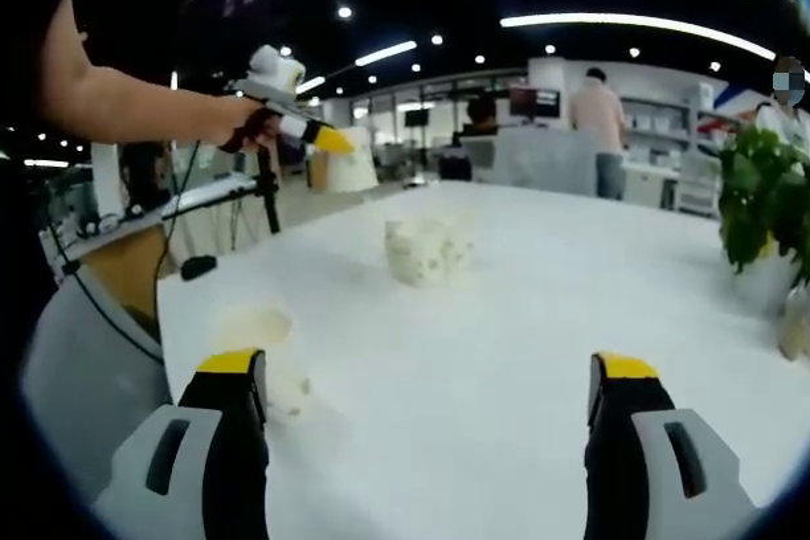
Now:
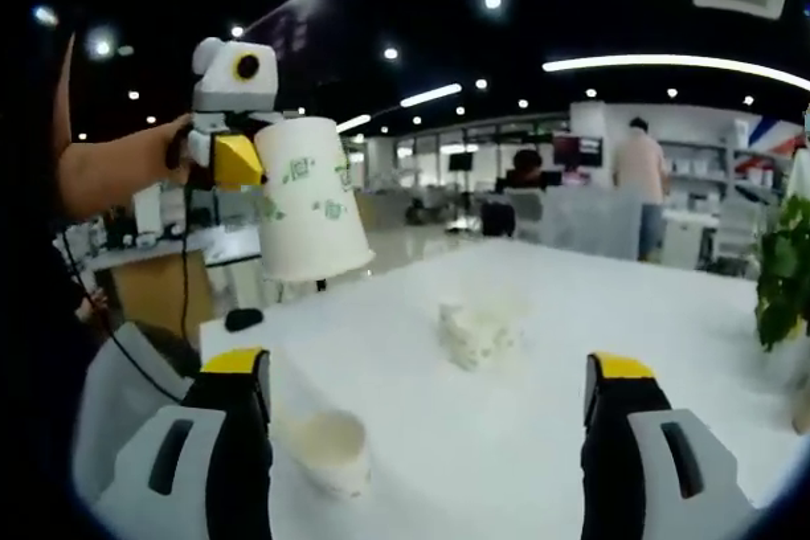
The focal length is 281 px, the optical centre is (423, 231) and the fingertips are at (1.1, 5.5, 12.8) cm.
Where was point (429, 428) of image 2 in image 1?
[375, 343]
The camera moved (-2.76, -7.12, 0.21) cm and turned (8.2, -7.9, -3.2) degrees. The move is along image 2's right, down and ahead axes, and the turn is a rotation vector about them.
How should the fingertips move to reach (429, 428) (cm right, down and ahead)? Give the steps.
In image 1: (375, 343)
Lens distortion: too large to triangulate
Estimated depth ≈ 28.4 cm
Right of the camera ≈ 0.8 cm
Down from the camera ≈ 24.2 cm
From the fingertips = (right, down, depth) − fingertips = (0.8, 24.2, 28.4) − (1.1, 5.5, 12.8) = (-0.3, 18.7, 15.6) cm
Would closing now pinch that exact spot? no
